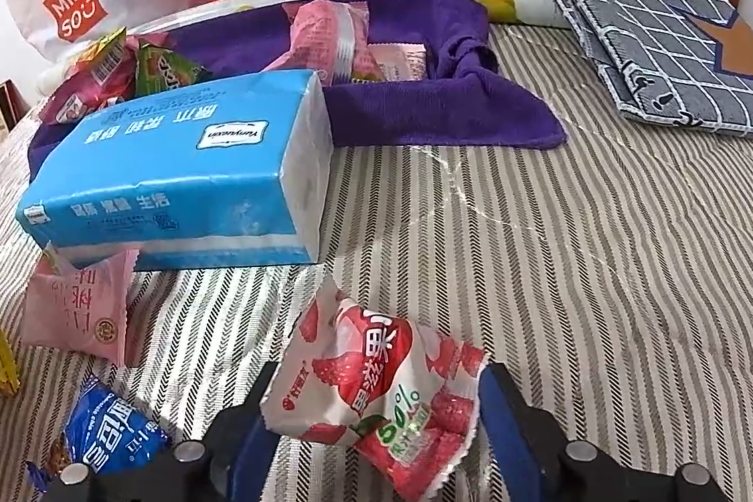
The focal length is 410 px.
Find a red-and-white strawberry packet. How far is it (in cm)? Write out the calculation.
Position in the image: (385, 385)
Edge pixels: (353, 447), (412, 322)
Apparent size = sqrt((412 - 353)^2 + (447 - 322)^2) = 138 px
Real size ≈ 3.9 cm
Depth = focal length * real size / apparent size = 410 * 3.9 / 138 = 11.6 cm
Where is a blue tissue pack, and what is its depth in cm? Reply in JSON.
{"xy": [210, 174], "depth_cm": 13.7}
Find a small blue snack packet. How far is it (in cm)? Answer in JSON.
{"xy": [110, 437], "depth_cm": 11.8}
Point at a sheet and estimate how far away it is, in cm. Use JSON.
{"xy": [675, 292], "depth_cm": 15.6}
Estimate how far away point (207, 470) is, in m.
0.068
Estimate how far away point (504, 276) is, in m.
0.168
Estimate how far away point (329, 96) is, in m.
0.205
